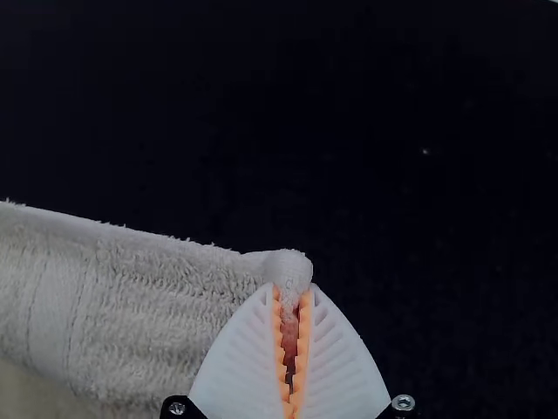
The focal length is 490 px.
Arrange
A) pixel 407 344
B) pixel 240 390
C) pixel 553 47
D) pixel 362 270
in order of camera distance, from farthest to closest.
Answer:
pixel 553 47
pixel 362 270
pixel 407 344
pixel 240 390

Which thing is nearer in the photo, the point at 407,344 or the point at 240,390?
the point at 240,390

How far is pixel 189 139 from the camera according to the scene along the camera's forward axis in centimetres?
33.8

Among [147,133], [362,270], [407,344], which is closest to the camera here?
[407,344]

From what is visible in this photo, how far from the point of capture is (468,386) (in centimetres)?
21.9

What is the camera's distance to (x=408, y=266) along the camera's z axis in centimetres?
26.6

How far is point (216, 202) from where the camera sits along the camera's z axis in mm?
301

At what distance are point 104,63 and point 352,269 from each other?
0.314m

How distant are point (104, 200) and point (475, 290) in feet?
0.796

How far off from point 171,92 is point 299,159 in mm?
132

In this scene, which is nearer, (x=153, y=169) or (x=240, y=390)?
(x=240, y=390)

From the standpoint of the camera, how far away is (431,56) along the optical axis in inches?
15.63

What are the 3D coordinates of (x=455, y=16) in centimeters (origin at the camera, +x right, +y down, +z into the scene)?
(18.6, -22.0, 45.1)

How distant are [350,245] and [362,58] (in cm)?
19.7

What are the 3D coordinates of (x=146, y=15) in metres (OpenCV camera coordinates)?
(-0.154, -0.226, 0.471)

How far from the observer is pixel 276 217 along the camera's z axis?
29.1cm

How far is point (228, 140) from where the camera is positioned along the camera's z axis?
33.5 cm

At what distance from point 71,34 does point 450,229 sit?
1.476ft

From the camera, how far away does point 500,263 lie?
0.263 meters

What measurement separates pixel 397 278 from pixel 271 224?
0.265 feet

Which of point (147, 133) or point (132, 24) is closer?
point (147, 133)

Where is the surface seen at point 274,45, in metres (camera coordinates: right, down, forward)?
(-0.010, -0.155, 0.411)

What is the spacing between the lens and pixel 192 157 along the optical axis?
0.326 m
